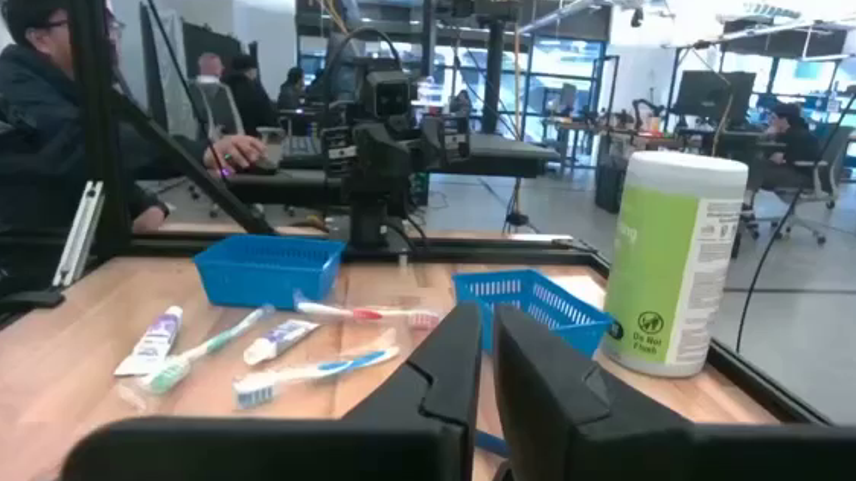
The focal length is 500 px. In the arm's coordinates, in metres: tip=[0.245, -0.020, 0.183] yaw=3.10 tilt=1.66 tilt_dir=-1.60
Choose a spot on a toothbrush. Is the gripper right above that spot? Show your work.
Toothbrush: pixel (259, 385)
Going straight down, the gripper lands: below the picture
Error right in the picture ≈ -0.151 m
Error up in the picture ≈ 0.254 m
Picture right, in the arm's axes = (cos(yaw), sin(yaw)) = (cos(3.10), sin(3.10)) = (-0.999, 0.042)
Picture up, in the arm's axes = (-sin(yaw), cos(yaw)) = (-0.042, -0.999)
Move = error right · picture right + error up · picture up = -0.151 · (-0.999, 0.042) + 0.254 · (-0.042, -0.999) = (0.140, -0.260) m
New position = tip + move = (0.245, -0.020) + (0.140, -0.260) = (0.385, -0.280) m
Length of the move = √(0.140² + (-0.260)²) = 0.295 m
Lined up (within 0.02 m)? 0.295 ≥ 0.02, so no
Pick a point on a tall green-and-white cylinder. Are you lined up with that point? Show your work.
Tall green-and-white cylinder: pixel (683, 187)
Going straight down, the gripper lands: below the picture
Error right in the picture ≈ 0.199 m
Error up in the picture ≈ 0.335 m
Picture right, in the arm's axes = (cos(yaw), sin(yaw)) = (cos(3.10), sin(3.10)) = (-0.999, 0.042)
Picture up, in the arm's axes = (-sin(yaw), cos(yaw)) = (-0.042, -0.999)
Move = error right · picture right + error up · picture up = 0.199 · (-0.999, 0.042) + 0.335 · (-0.042, -0.999) = (-0.213, -0.326) m
New position = tip + move = (0.245, -0.020) + (-0.213, -0.326) = (0.032, -0.346) m
Length of the move = √((-0.213)² + (-0.326)²) = 0.389 m
Lined up (within 0.02 m)? 0.389 ≥ 0.02, so no
